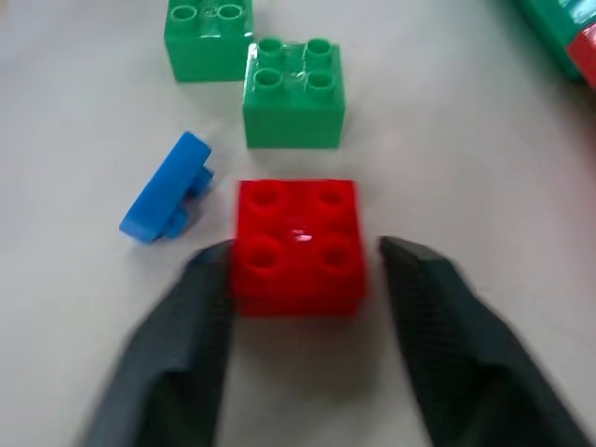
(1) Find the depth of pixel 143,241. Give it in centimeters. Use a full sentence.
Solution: Pixel 143,241 has a depth from the camera of 11.4 cm.
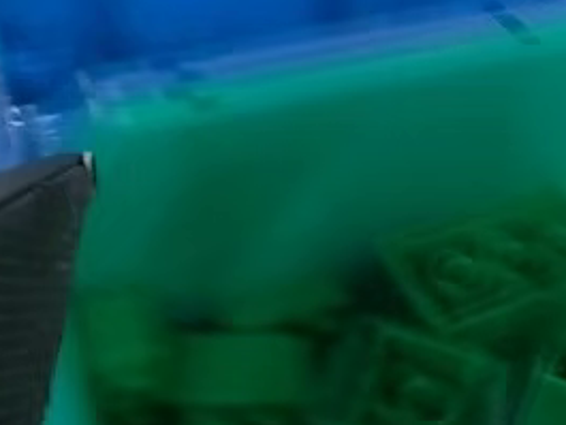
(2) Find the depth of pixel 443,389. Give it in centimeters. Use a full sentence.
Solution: Pixel 443,389 has a depth from the camera of 20.4 cm.
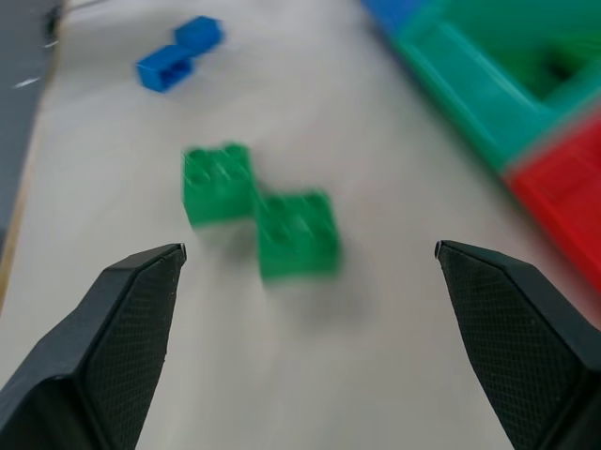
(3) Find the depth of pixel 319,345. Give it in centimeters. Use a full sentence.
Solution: Pixel 319,345 has a depth from the camera of 14.0 cm.
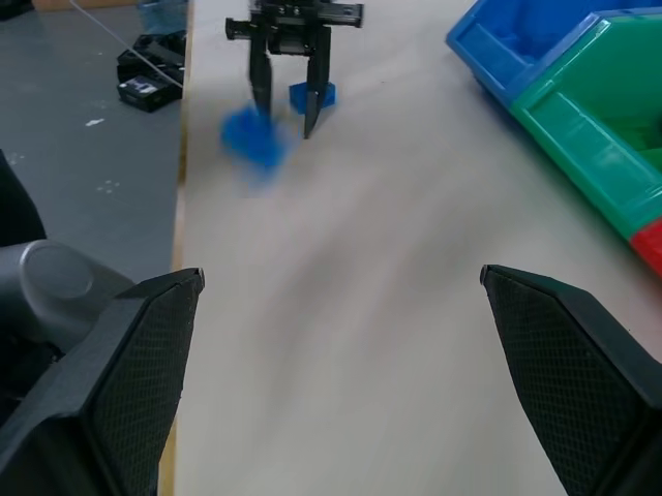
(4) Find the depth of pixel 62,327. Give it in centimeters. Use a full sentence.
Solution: Pixel 62,327 has a depth from the camera of 33.5 cm.
